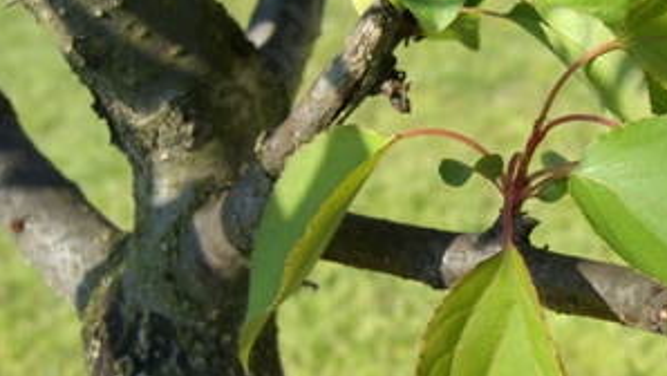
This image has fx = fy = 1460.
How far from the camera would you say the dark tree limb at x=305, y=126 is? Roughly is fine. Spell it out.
Eleven inches
